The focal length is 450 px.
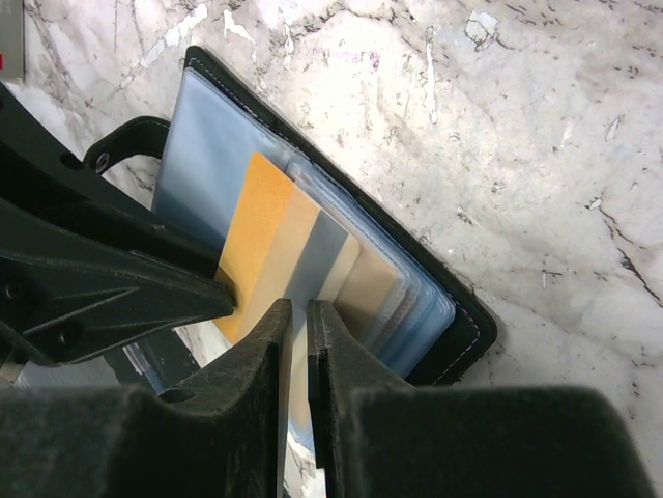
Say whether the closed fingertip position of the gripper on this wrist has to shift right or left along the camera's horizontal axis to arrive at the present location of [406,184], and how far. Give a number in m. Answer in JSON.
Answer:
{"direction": "right", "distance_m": 0.031}

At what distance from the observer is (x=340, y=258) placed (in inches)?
5.58

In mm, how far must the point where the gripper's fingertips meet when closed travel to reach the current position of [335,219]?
32

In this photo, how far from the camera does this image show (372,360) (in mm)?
92

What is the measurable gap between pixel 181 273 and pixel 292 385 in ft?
0.199

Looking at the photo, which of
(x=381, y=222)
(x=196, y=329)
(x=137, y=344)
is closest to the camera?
(x=381, y=222)

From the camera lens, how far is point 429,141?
0.123 m

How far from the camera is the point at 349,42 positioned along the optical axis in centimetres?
13.3

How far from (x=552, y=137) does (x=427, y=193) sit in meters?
0.036

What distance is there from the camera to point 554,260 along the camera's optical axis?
0.108 meters

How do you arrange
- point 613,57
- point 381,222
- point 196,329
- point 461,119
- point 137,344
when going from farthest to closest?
point 137,344 > point 196,329 > point 381,222 > point 461,119 > point 613,57

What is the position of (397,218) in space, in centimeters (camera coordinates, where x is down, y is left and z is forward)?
(-0.9, -2.0, 13.7)

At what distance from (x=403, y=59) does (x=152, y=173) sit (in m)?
0.164

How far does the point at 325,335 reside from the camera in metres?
0.106

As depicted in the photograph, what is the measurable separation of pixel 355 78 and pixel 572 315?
0.088 m

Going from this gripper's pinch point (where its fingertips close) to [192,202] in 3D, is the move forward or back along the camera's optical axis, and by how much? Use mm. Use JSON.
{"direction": "forward", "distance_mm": 46}

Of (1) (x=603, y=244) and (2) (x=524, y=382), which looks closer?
(1) (x=603, y=244)

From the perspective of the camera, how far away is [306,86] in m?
0.149

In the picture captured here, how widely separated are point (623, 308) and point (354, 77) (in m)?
0.094

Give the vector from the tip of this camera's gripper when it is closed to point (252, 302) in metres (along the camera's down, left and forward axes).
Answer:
(0.002, 0.022, 0.027)

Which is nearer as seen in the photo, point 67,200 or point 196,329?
point 67,200

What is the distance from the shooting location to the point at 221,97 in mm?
168

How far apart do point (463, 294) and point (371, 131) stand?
55 mm

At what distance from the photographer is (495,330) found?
122mm

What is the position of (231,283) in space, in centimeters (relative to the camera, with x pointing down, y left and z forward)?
(1.4, 4.1, 18.1)

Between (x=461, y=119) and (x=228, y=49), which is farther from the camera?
(x=228, y=49)

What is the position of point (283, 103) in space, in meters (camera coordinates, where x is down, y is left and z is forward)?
(-0.051, 0.017, 0.158)
